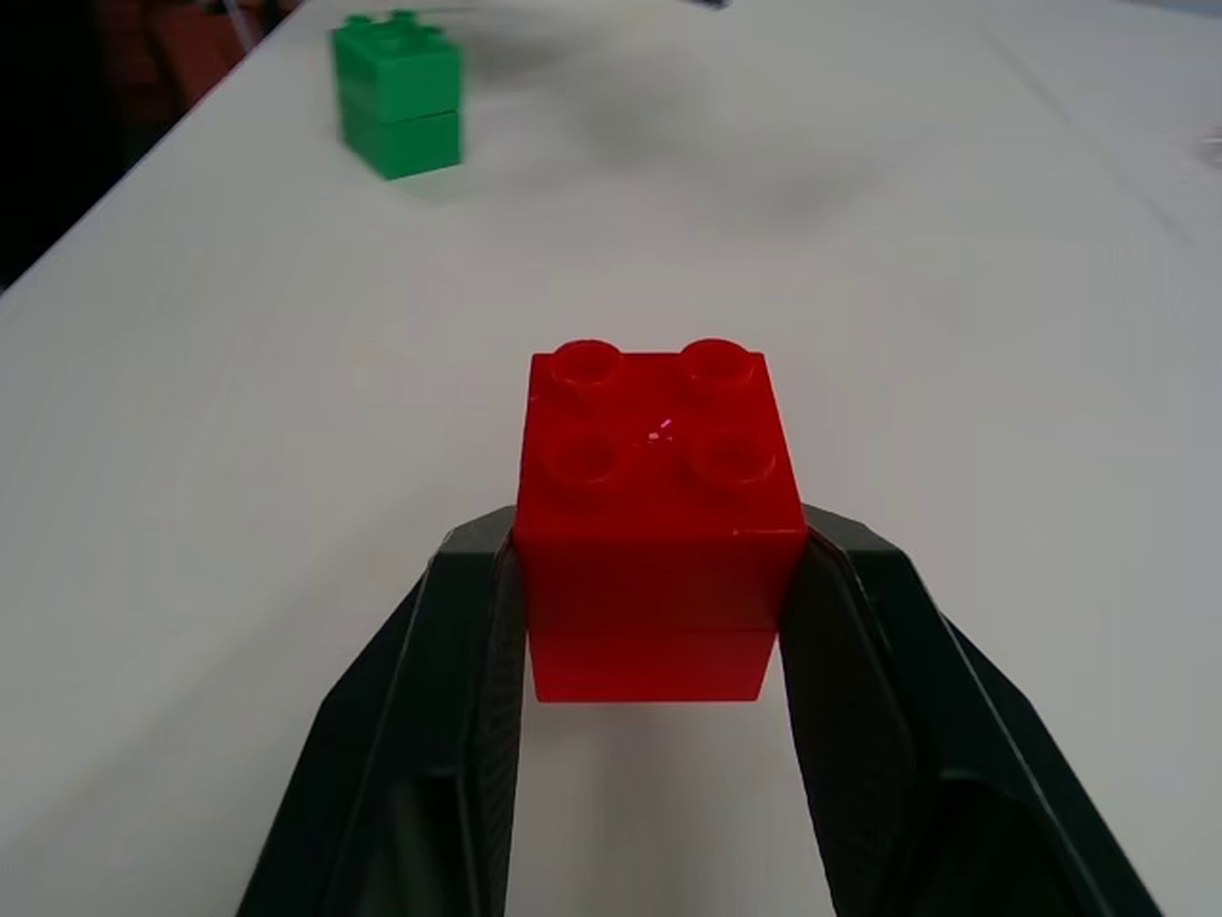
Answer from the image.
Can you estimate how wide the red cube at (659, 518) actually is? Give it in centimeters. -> It's about 3.1 cm across.
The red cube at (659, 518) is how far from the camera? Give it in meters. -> Roughly 0.081 m.
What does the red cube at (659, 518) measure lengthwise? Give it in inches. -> Estimated 1.8 in.
